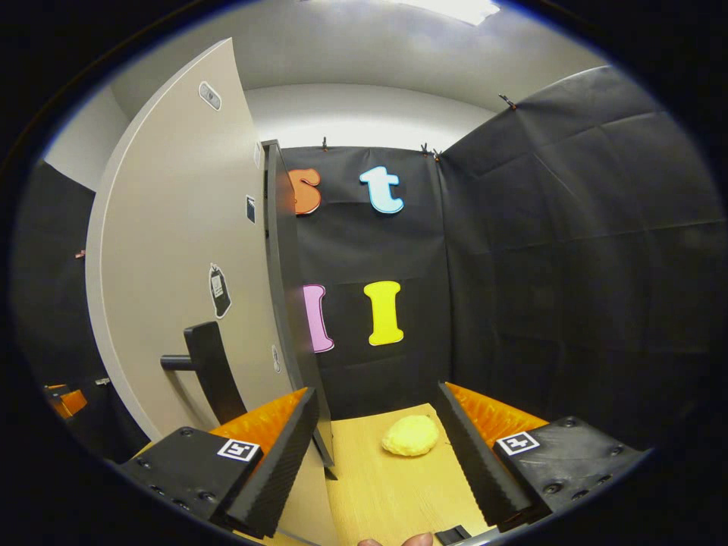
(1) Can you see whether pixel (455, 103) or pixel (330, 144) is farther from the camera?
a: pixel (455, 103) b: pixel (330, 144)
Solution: a
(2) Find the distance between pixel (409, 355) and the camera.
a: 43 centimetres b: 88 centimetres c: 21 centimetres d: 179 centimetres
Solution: b
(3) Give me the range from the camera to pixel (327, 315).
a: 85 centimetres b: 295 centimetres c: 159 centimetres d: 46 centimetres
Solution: a
